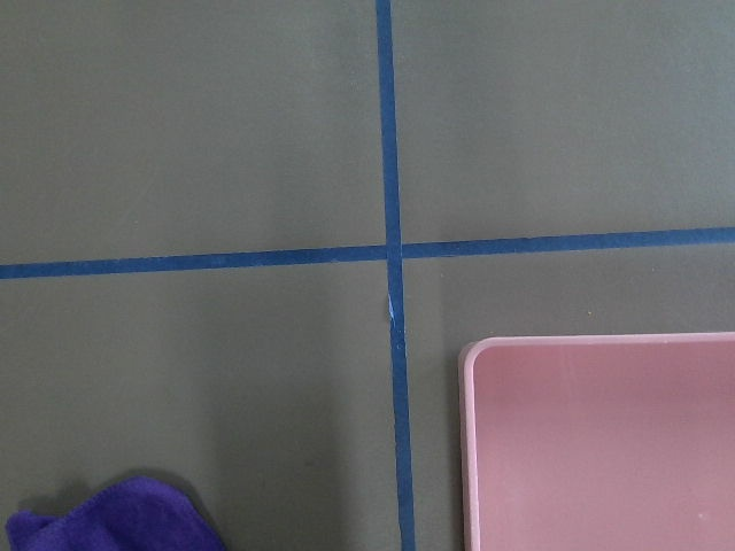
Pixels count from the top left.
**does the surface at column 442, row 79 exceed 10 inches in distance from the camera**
yes

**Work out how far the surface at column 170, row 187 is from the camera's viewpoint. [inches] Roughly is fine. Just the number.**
15

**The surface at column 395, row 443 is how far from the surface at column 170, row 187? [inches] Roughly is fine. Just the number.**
9

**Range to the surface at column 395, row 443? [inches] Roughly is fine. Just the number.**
14

